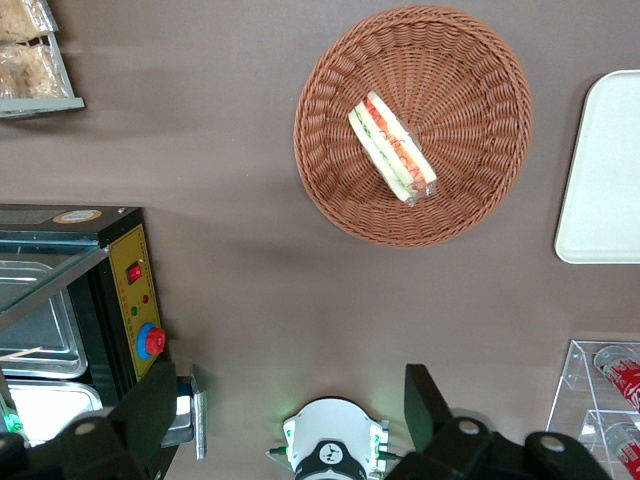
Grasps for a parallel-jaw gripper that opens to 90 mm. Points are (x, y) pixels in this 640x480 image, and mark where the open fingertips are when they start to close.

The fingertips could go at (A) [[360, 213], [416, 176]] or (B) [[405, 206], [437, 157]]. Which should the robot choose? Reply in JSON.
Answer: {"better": "B", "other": "finger_hits_object"}

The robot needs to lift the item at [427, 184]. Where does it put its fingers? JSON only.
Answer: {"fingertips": [[366, 172], [414, 124]]}

